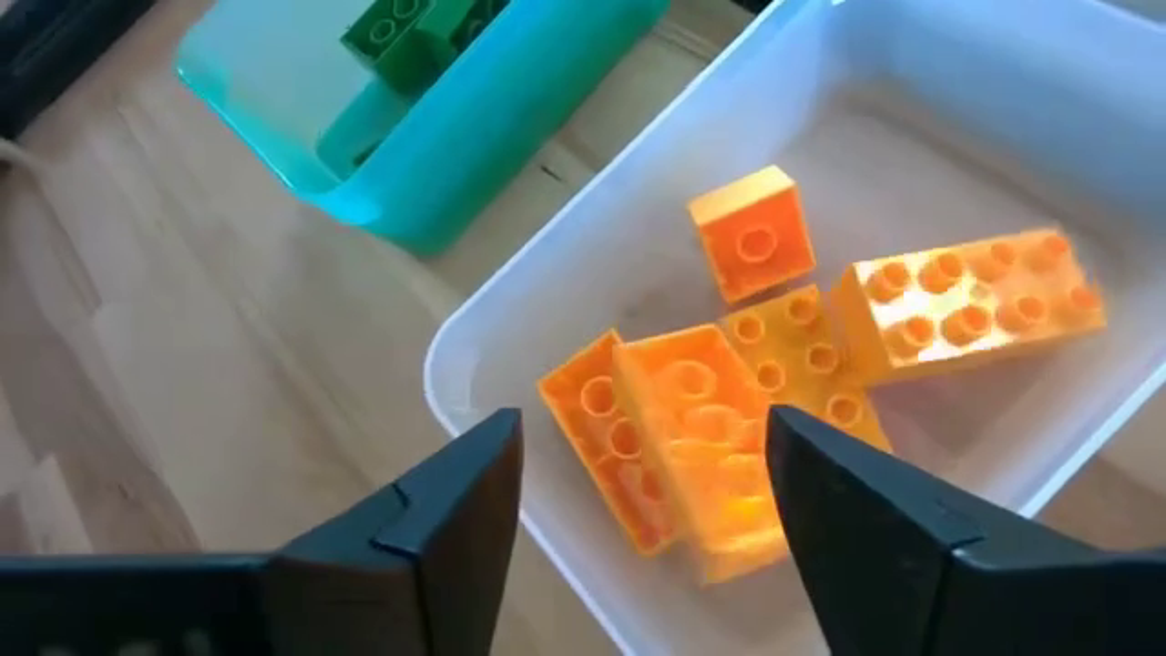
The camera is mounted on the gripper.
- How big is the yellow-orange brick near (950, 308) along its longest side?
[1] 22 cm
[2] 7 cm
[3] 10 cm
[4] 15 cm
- 2
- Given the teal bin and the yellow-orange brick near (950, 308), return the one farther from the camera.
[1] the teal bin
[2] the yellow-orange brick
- 1
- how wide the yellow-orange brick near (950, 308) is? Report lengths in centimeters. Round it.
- 3 cm
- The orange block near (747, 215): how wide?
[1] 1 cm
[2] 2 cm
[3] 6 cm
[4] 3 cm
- 4
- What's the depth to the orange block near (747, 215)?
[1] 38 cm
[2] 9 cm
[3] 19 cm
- 3
